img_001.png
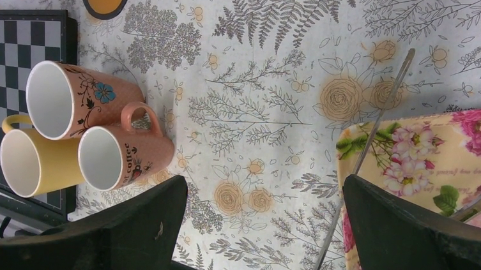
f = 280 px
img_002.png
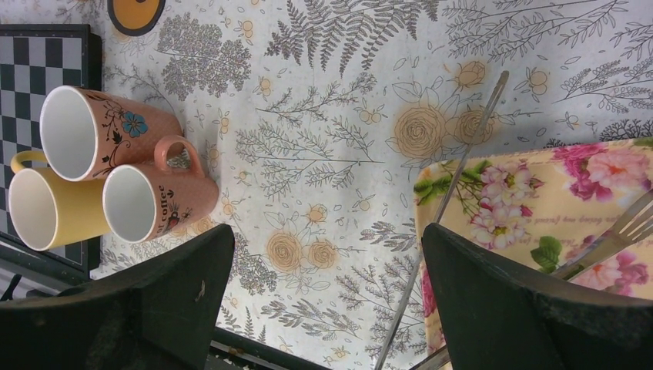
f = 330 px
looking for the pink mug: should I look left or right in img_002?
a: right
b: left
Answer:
b
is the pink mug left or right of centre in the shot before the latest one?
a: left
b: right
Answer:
a
